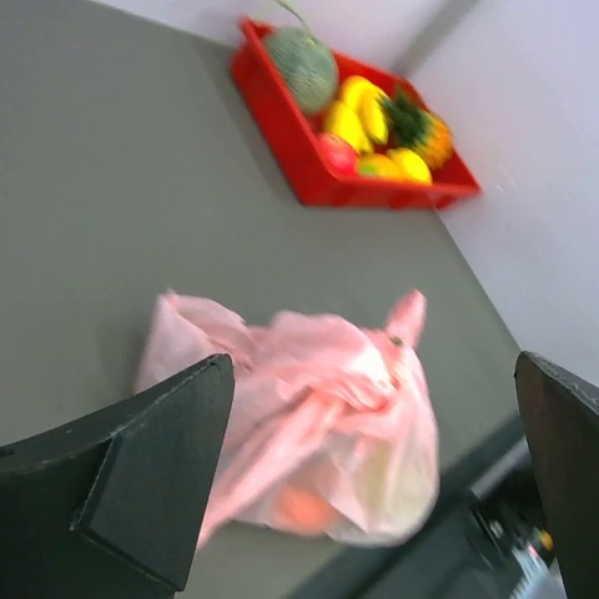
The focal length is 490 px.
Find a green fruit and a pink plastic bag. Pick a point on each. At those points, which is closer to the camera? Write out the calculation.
Green fruit: at (306, 63), depth ≈ 66.3 cm
Pink plastic bag: at (331, 448), depth ≈ 34.6 cm
Comparison: 34.6 < 66.3
Closer: pink plastic bag
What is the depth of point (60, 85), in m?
0.495
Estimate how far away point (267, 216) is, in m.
0.604
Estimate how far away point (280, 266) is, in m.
0.574
